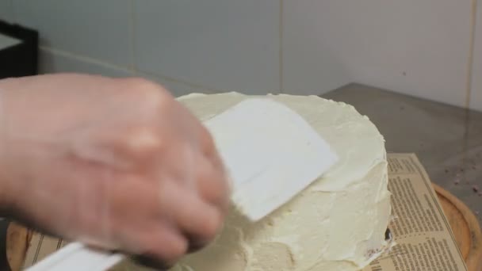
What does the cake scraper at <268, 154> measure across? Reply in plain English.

The real-world width of the cake scraper at <268, 154> is close to 63 millimetres.

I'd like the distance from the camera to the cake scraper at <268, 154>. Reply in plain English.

Measured from the camera, the cake scraper at <268, 154> is 630 millimetres away.

